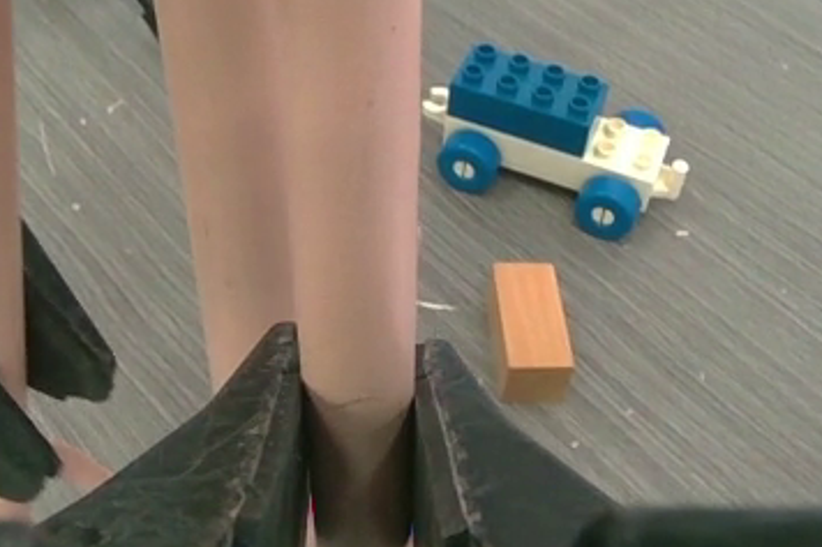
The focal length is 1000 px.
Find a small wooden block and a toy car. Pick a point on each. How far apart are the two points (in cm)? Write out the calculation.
Small wooden block: pixel (529, 317), depth ≈ 37.8 cm
Toy car: pixel (516, 109), depth ≈ 42.8 cm
Difference across the image ≈ 8.5 cm
Depth difference = 42.8 - 37.8 = 5.0 cm
Distance = √(difference across the image² + depth difference²) = √(8.5² + 5.0²) = 9.9 cm
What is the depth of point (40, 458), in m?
0.160
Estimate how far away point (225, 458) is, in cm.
9.7
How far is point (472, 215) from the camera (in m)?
0.445
